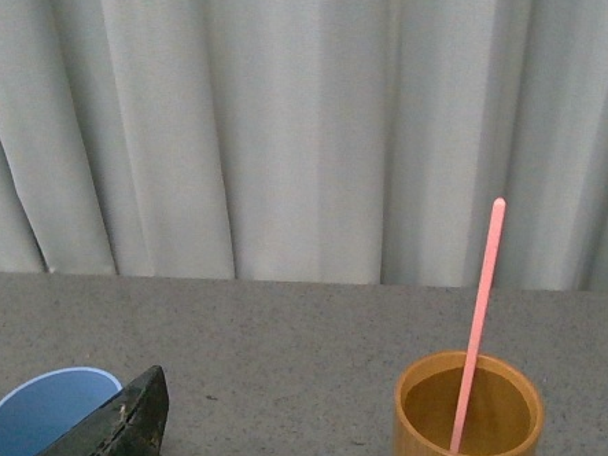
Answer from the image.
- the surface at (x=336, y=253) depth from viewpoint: 610 mm
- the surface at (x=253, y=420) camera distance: 452 mm
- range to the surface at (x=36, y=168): 583 mm
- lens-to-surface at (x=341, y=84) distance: 520 mm
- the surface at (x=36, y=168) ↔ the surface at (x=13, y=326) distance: 165 mm
